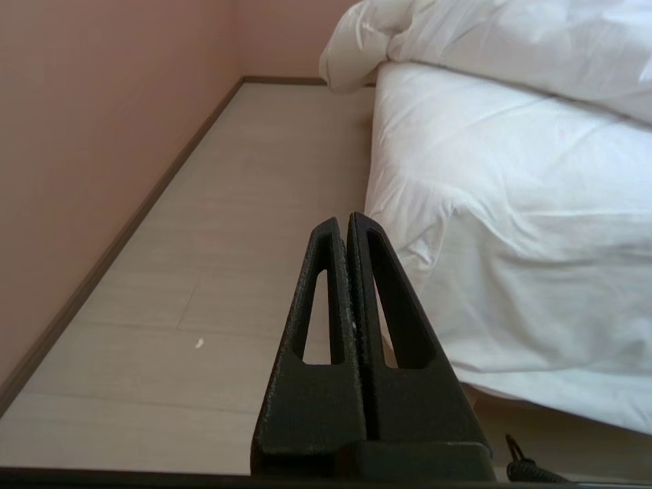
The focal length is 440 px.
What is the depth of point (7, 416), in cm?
83.8
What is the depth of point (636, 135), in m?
0.51
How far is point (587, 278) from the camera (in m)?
0.47
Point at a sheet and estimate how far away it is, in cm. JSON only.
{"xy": [557, 211], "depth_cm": 45.3}
